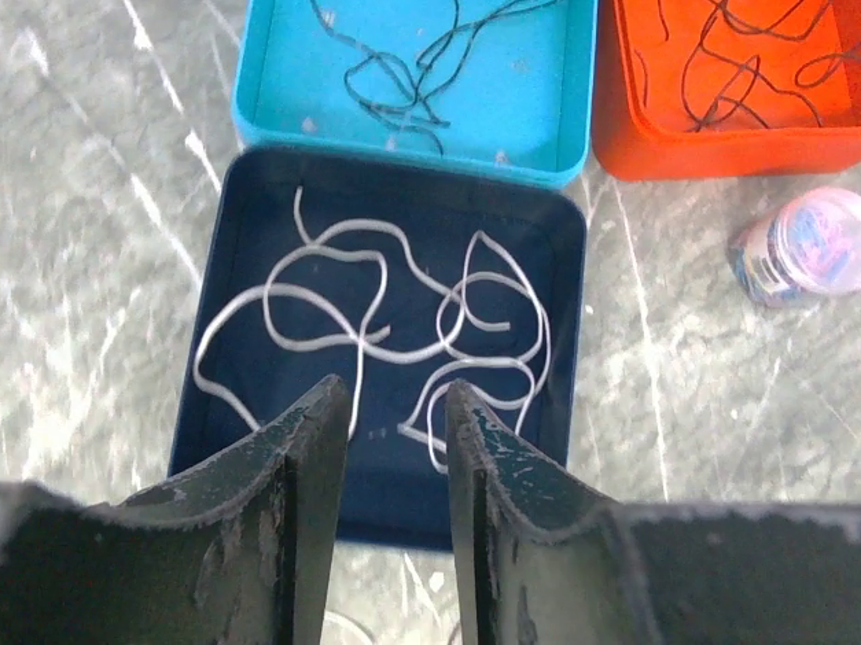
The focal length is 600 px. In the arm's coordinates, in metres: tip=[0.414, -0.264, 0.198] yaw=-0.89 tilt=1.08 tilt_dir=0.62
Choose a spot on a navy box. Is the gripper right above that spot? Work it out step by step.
Navy box: pixel (251, 235)
Going straight down, the gripper lands at: (372, 412)
Offset right in the picture ≈ -0.071 m
Offset up in the picture ≈ 0.099 m
Picture right, in the arm's axes = (cos(yaw), sin(yaw)) = (cos(-0.89), sin(-0.89)) = (0.629, -0.777)
Picture up, in the arm's axes = (-sin(yaw), cos(yaw)) = (0.777, 0.629)
Move = offset right * picture right + offset up * picture up = -0.071 * (0.629, -0.777) + 0.099 * (0.777, 0.629) = (0.032, 0.117) m
Goal = tip + move = (0.414, -0.264) + (0.032, 0.117) = (0.446, -0.147) m
Length of the move = sqrt(0.032^2 + 0.117^2) = 0.121 m
Lined up (within 0.02 m)? 0.121 >= 0.02, so no
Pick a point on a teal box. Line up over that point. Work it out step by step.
Teal box: pixel (526, 81)
Going straight down, the gripper lands at: (372, 412)
Offset right in the picture ≈ 0.091 m
Offset up in the picture ≈ 0.206 m
Picture right, in the arm's axes = (cos(yaw), sin(yaw)) = (cos(-0.89), sin(-0.89)) = (0.629, -0.777)
Picture up, in the arm's axes = (-sin(yaw), cos(yaw)) = (0.777, 0.629)
Move = offset right * picture right + offset up * picture up = 0.091 * (0.629, -0.777) + 0.206 * (0.777, 0.629) = (0.217, 0.059) m
Goal = tip + move = (0.414, -0.264) + (0.217, 0.059) = (0.631, -0.205) m
Length of the move = sqrt(0.217^2 + 0.059^2) = 0.225 m
Lined up before the move (within 0.02 m)? 0.225 >= 0.02, so no
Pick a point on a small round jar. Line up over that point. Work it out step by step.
Small round jar: pixel (809, 244)
Going straight down, the gripper lands at: (372, 412)
Offset right in the picture ≈ 0.230 m
Offset up in the picture ≈ 0.090 m
Picture right, in the arm's axes = (cos(yaw), sin(yaw)) = (cos(-0.89), sin(-0.89)) = (0.629, -0.777)
Picture up, in the arm's axes = (-sin(yaw), cos(yaw)) = (0.777, 0.629)
Move = offset right * picture right + offset up * picture up = 0.230 * (0.629, -0.777) + 0.090 * (0.777, 0.629) = (0.215, -0.122) m
Goal = tip + move = (0.414, -0.264) + (0.215, -0.122) = (0.629, -0.386) m
Length of the move = sqrt(0.215^2 + (-0.122)^2) = 0.247 m
Lined up before the move (within 0.02 m)? 0.247 >= 0.02, so no
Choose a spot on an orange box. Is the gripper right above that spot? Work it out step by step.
Orange box: pixel (733, 144)
Going straight down, the gripper lands at: (372, 412)
Offset right in the picture ≈ 0.194 m
Offset up in the picture ≈ 0.148 m
Picture right, in the arm's axes = (cos(yaw), sin(yaw)) = (cos(-0.89), sin(-0.89)) = (0.629, -0.777)
Picture up, in the arm's axes = (-sin(yaw), cos(yaw)) = (0.777, 0.629)
Move = offset right * picture right + offset up * picture up = 0.194 * (0.629, -0.777) + 0.148 * (0.777, 0.629) = (0.237, -0.058) m
Goal = tip + move = (0.414, -0.264) + (0.237, -0.058) = (0.651, -0.322) m
Length of the move = sqrt(0.237^2 + (-0.058)^2) = 0.244 m
Lined up (within 0.02 m)? 0.244 >= 0.02, so no
